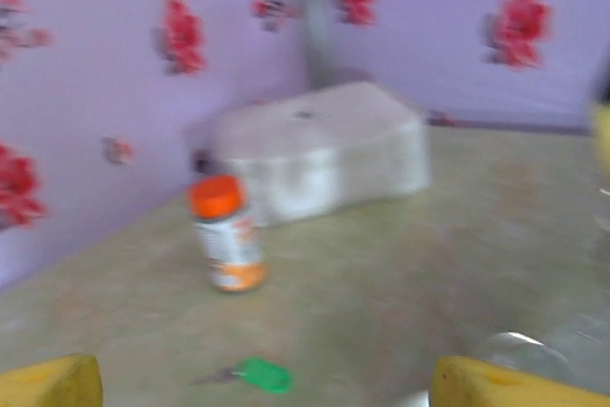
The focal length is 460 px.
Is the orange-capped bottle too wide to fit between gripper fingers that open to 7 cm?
No
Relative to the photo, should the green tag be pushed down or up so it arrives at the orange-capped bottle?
Up
